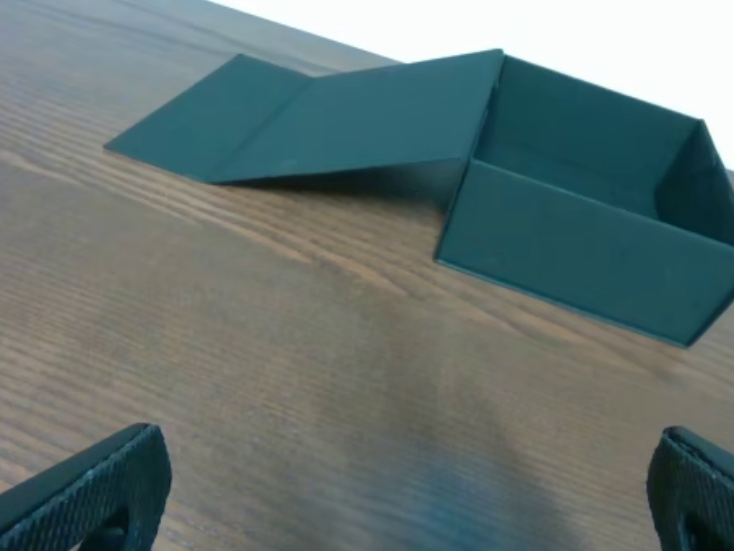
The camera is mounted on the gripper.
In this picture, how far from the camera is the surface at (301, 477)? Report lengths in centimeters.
About 23.5 centimeters
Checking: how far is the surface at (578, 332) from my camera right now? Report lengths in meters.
About 0.328 meters
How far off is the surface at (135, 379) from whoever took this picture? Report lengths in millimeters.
About 255 millimeters
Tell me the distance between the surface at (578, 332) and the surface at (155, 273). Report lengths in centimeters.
About 25.7 centimeters
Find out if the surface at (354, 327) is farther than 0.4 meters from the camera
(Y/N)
N
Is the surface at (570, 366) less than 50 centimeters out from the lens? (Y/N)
Y
